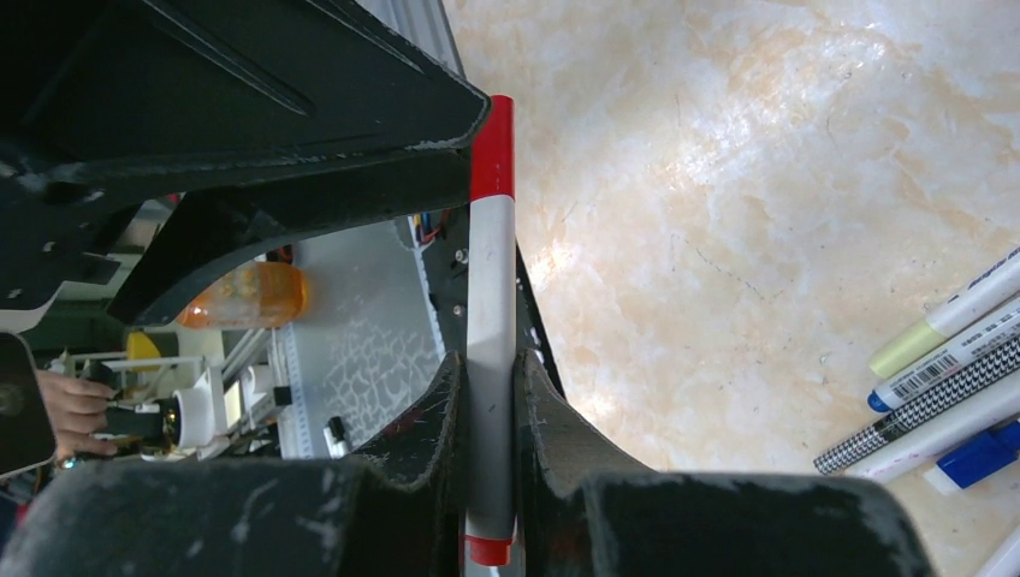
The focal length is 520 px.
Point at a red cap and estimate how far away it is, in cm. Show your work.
Position in the image: (493, 141)
Edge pixels: (492, 96), (492, 195)
Span in pixels = 195 − 96 = 99 px
Actual span ≈ 2.8 cm
Distance from the camera = focal length × actual span / span in pixels = 520 × 2.8 / 99 = 14.7 cm
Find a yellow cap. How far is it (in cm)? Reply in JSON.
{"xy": [919, 339], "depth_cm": 22.5}
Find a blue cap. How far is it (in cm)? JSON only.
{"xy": [879, 408], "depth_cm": 23.7}
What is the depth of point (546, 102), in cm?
40.4
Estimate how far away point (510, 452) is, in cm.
8.0
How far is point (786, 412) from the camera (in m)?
0.275
